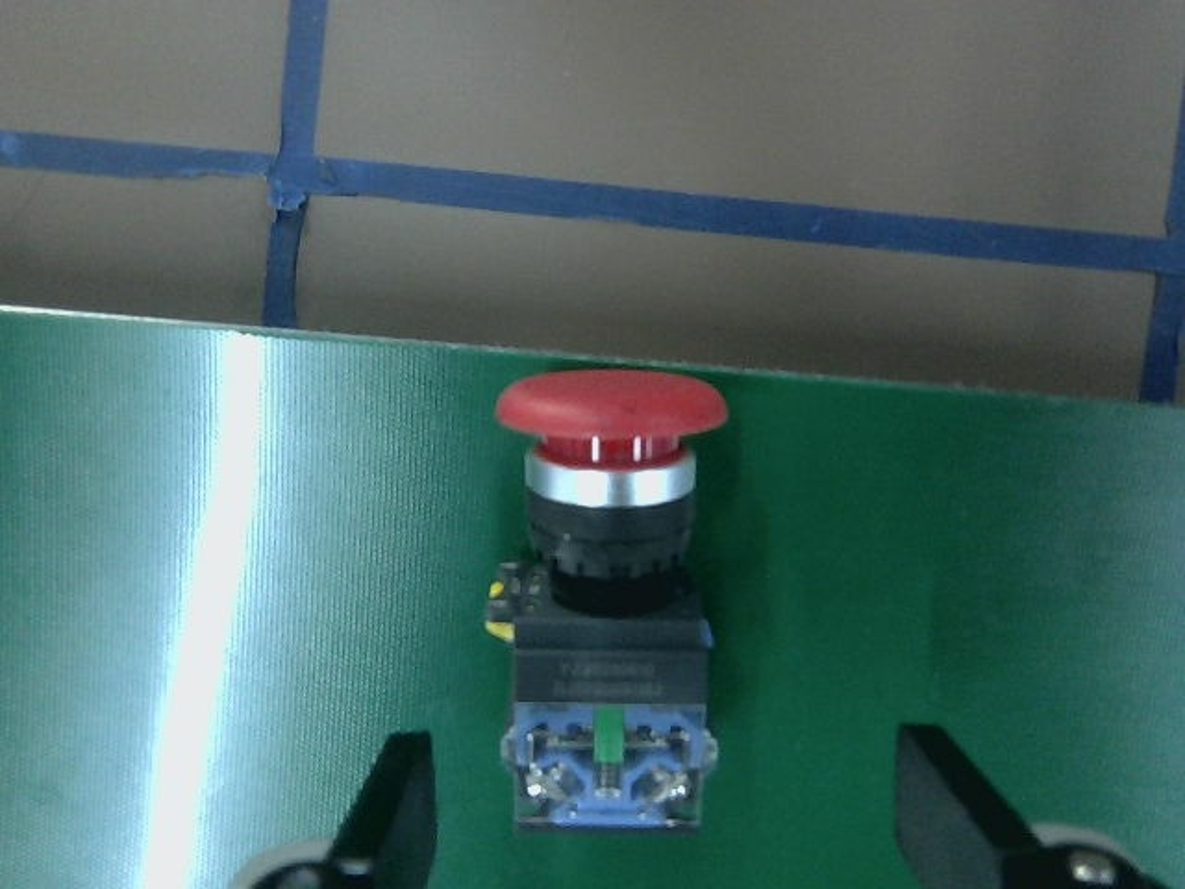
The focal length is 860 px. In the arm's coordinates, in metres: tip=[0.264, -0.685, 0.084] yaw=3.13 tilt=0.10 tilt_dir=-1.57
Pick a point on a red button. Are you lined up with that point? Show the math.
Red button: pixel (595, 417)
Going straight down, the gripper lands at: (659, 754)
Error right in the image ≈ -0.011 m
Error up in the image ≈ 0.063 m
Image right, in the arm's axes = (cos(yaw), sin(yaw)) = (cos(3.13), sin(3.13)) = (-1.000, 0.012)
Image up, in the arm's axes = (-sin(yaw), cos(yaw)) = (-0.012, -1.000)
Move = error right * image right + error up * image up = -0.011 * (-1.000, 0.012) + 0.063 * (-0.012, -1.000) = (0.010, -0.063) m
New position = tip + move = (0.264, -0.685) + (0.010, -0.063) = (0.274, -0.748) m
Distance to move = sqrt(0.010^2 + (-0.063)^2) = 0.064 m
Lined up (within 0.02 m)? 0.064 >= 0.02, so no
